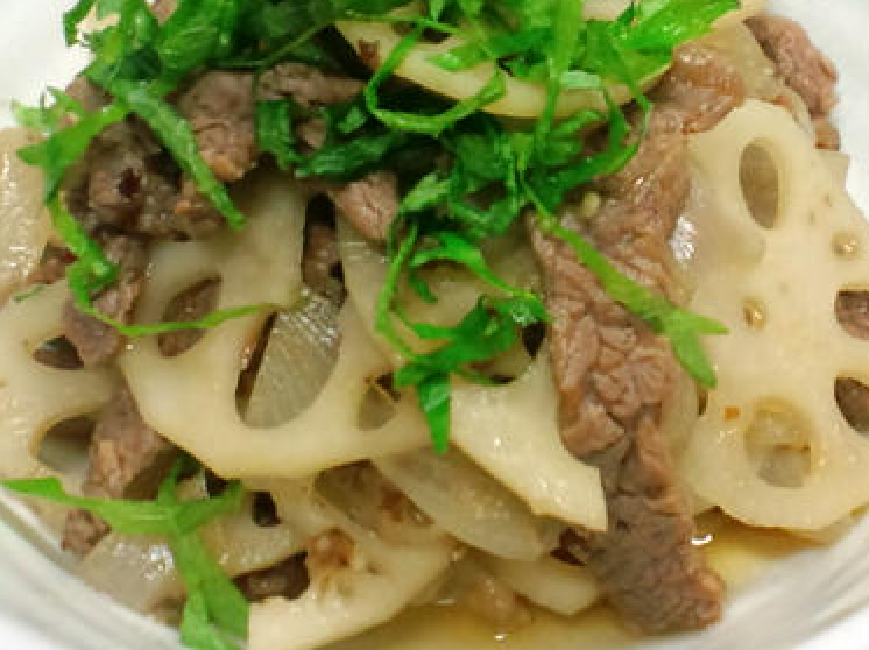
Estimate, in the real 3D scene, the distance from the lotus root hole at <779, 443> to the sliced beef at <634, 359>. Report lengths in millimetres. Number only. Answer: 32
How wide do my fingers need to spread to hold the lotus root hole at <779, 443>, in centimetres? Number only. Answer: 0.8
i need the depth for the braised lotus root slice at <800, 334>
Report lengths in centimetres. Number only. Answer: 28.2
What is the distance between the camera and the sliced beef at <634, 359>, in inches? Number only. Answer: 10.2
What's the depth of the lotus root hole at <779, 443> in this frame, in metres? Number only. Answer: 0.283
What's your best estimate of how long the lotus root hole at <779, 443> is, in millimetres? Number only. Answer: 12
